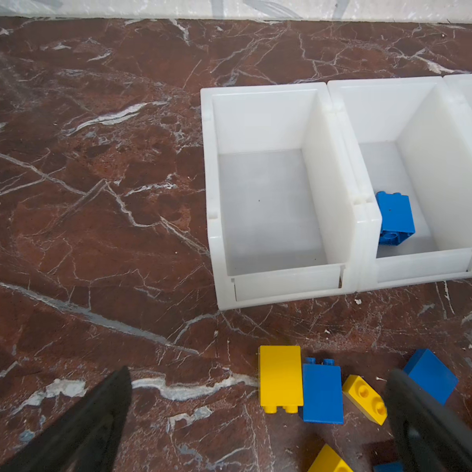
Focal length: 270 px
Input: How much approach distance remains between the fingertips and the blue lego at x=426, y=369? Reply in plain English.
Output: In the gripper's forward direction, the gap from the tips to the blue lego at x=426, y=369 measures 87mm.
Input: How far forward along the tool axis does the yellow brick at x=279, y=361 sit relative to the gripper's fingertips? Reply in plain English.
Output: Only counting the approach direction, the yellow brick at x=279, y=361 is forward of the fingertip plane by 78mm.
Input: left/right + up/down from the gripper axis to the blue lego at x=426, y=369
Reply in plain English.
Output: The in-plane displacement from the gripper axis to the blue lego at x=426, y=369 amounts to 143mm right and 106mm down.
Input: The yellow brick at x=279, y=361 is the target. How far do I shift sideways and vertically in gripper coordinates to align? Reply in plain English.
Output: To center the yellow brick at x=279, y=361 on the tool axis, the gripper moves 19mm right and 85mm down.
